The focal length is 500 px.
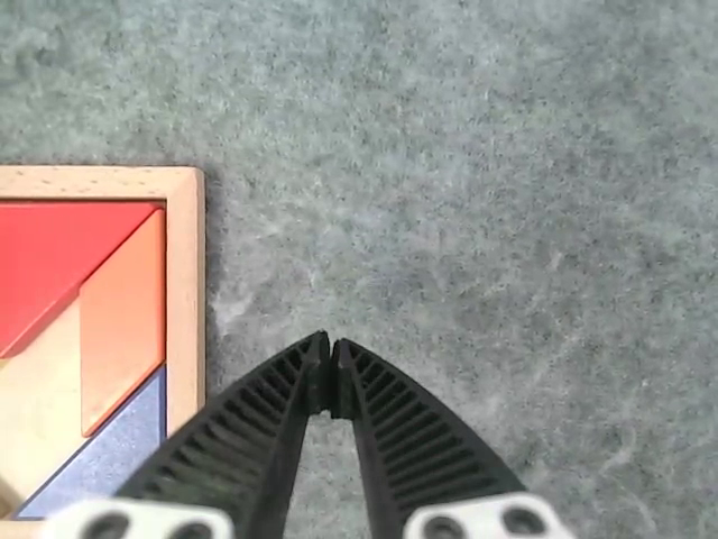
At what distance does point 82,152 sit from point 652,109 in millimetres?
195

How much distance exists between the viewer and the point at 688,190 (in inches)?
6.99

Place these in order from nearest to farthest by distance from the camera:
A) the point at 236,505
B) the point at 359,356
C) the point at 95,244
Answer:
1. the point at 236,505
2. the point at 359,356
3. the point at 95,244

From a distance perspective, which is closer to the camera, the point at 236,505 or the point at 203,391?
the point at 236,505

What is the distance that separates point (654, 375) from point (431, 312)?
3.16 inches

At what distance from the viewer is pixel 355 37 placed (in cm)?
17.3

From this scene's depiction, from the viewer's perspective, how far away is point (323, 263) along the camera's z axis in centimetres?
17.1

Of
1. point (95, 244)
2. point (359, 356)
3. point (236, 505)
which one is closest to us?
point (236, 505)

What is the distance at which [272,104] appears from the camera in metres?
0.172

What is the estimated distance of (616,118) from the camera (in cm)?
17.7

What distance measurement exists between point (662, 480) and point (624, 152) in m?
0.114

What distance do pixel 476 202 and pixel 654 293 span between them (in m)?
0.070

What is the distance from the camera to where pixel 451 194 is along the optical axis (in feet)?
0.571

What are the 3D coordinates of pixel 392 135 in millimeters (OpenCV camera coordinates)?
(8, -46, 173)

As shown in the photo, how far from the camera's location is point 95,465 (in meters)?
0.158

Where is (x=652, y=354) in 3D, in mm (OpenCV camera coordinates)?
(98, 29, 176)

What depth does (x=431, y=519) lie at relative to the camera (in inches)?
2.90

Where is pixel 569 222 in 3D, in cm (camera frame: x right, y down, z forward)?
(6.9, -1.6, 17.6)

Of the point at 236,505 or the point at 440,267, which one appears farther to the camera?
the point at 440,267

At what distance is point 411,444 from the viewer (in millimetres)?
92

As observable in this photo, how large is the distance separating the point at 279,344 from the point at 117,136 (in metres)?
0.088

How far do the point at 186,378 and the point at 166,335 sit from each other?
0.050 ft

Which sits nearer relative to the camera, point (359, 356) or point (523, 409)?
point (359, 356)
